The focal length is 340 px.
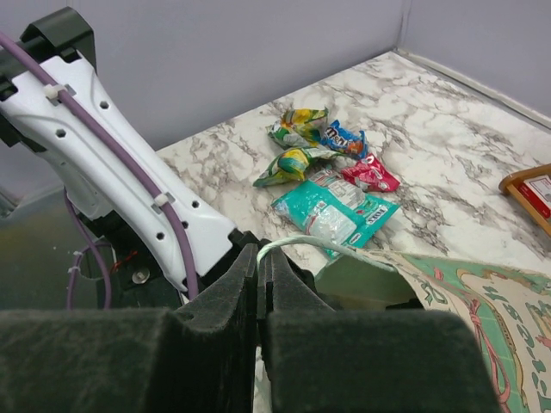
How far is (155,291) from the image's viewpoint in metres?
0.54

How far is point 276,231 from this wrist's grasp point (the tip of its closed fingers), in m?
0.42

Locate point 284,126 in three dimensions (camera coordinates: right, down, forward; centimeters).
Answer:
(1.4, -15.5, 64.6)

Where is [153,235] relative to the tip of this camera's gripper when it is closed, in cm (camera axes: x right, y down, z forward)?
(-8.0, 0.1, 8.8)

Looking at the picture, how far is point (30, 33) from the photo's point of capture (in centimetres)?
23.0

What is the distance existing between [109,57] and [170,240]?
22.83 inches

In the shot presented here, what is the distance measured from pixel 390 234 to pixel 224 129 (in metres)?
0.46

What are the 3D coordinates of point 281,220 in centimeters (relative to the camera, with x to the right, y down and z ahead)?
(0.8, 2.2, 58.6)

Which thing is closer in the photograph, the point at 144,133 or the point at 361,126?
the point at 361,126

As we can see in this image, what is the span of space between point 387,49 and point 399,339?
1.04 metres

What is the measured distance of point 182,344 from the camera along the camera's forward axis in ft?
0.12

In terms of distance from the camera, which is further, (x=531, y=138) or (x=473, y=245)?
(x=531, y=138)

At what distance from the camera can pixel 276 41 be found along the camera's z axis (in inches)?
30.53

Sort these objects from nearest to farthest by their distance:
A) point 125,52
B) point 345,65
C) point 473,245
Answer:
point 473,245 → point 125,52 → point 345,65

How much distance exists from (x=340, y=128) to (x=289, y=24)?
0.945 feet

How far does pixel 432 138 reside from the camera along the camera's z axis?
25.66 inches

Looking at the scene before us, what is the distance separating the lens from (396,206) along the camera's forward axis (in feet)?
1.71

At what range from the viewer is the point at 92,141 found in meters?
0.23

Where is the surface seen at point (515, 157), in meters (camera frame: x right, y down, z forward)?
(0.415, -0.088, 0.584)

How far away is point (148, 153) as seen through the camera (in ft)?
0.79

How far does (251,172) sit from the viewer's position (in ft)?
2.23

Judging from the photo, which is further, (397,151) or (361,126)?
(361,126)

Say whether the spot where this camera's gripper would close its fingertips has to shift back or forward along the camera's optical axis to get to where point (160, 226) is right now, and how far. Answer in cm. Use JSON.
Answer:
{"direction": "forward", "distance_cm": 9.0}

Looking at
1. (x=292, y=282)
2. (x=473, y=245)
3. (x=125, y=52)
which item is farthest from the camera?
(x=125, y=52)

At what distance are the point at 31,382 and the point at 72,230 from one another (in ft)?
2.42

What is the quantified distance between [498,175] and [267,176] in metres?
0.39

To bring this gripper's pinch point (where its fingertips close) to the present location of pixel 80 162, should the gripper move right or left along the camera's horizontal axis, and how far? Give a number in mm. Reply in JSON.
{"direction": "left", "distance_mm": 126}
